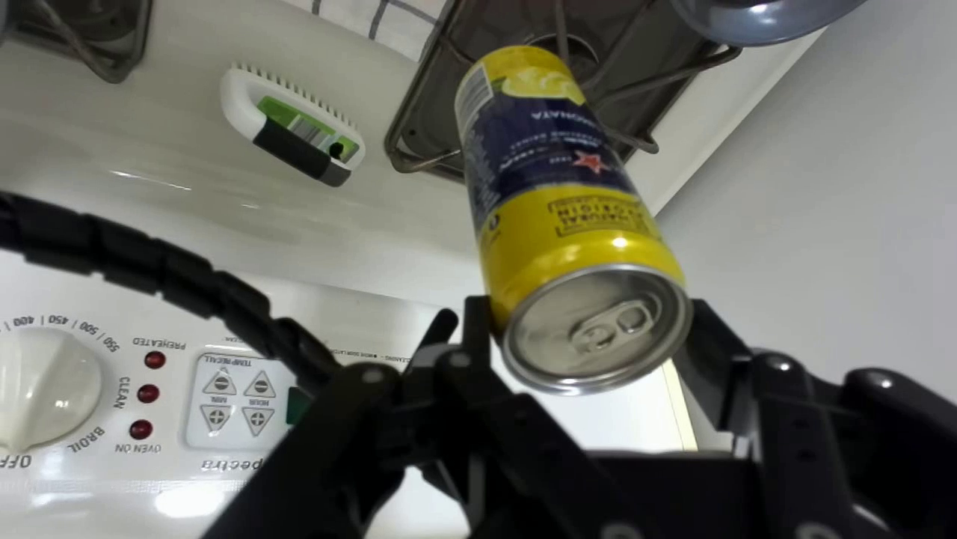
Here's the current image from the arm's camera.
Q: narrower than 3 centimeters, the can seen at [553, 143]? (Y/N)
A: N.
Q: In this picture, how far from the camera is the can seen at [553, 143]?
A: 16.1 centimeters.
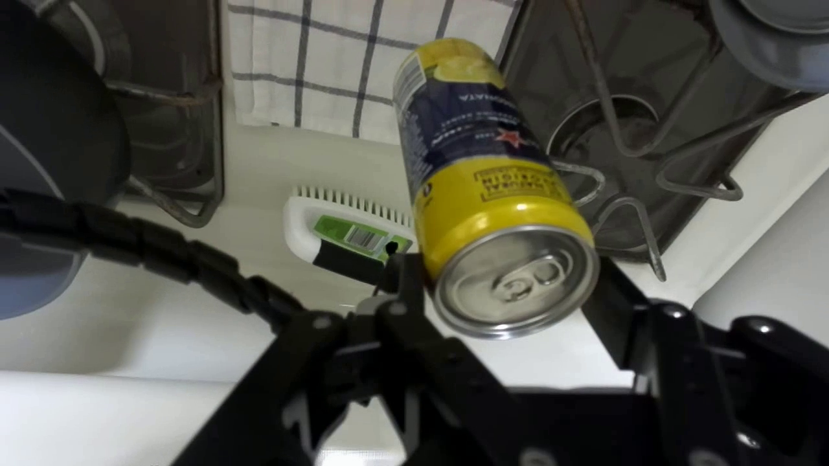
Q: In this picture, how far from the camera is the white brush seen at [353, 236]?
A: 35.6 centimeters.
